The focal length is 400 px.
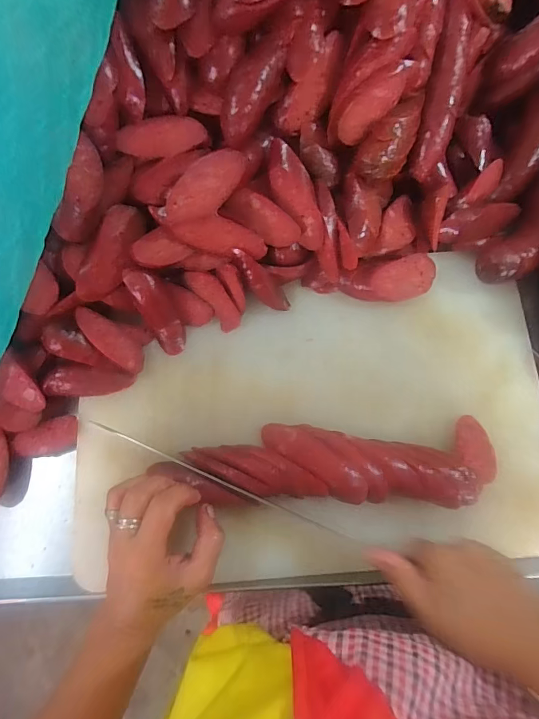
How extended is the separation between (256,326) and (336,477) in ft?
0.525

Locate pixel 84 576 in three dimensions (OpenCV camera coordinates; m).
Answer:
(-0.161, 0.188, 0.348)

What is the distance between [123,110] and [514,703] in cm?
50.5

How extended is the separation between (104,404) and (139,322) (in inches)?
3.28

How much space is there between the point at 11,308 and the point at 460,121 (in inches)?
18.34

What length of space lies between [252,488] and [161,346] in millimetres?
160

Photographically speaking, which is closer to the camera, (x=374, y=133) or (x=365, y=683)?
(x=365, y=683)

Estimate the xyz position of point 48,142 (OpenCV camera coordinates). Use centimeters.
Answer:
(-15.9, -15.6, 28.9)

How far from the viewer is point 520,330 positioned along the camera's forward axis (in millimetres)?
399

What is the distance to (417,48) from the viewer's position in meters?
0.332

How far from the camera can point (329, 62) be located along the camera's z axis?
0.331 m

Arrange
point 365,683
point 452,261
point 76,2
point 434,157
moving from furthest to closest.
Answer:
point 452,261 → point 434,157 → point 76,2 → point 365,683

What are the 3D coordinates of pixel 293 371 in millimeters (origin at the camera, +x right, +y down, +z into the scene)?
(24, 11, 391)

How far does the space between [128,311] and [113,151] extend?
13.6cm

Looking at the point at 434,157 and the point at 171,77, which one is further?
the point at 434,157

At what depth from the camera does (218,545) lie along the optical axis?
31.2 cm

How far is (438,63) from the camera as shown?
35.9 cm

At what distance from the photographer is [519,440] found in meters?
0.373

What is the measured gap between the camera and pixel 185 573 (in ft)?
0.975

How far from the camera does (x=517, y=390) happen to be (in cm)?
38.5

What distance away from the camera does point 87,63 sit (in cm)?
27.9

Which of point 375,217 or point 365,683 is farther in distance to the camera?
point 375,217

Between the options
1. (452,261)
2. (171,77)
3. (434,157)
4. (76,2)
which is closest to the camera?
(76,2)
